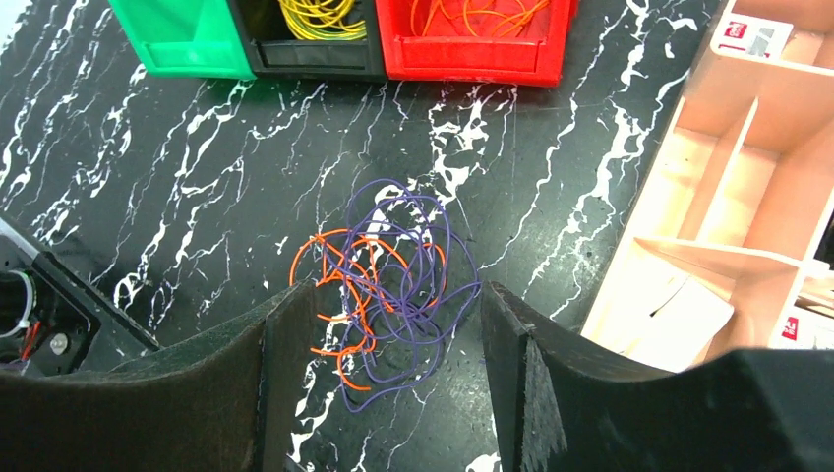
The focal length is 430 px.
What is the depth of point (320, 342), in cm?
32.3
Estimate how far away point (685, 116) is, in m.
0.243
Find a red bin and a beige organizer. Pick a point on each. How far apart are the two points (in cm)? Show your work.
Red bin: pixel (433, 46), depth ≈ 28.3 cm
Beige organizer: pixel (734, 206), depth ≈ 24.1 cm
Offset across the image ≈ 20.3 cm
Depth offset = 28.3 - 24.1 = 4.2 cm
Distance = √(offset across the image² + depth offset²) = √(20.3² + 4.2²) = 20.7 cm
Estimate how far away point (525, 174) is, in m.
0.296
